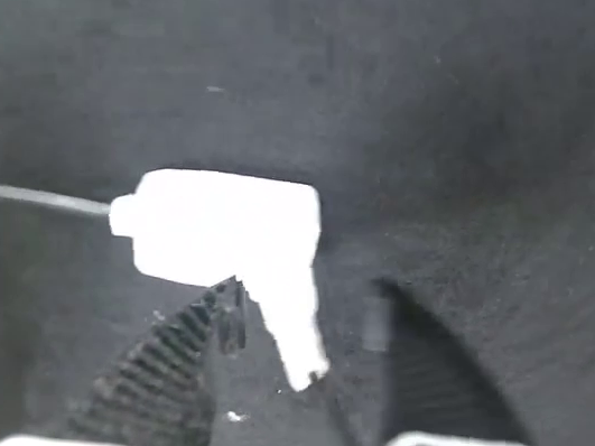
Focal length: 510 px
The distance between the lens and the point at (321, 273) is 0.171 m.
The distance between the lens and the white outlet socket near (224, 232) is 0.140 m.
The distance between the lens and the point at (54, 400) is 0.219 m.
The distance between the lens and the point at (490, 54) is 0.128 m.
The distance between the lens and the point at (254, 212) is 0.141 m.
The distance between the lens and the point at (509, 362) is 0.192 m.
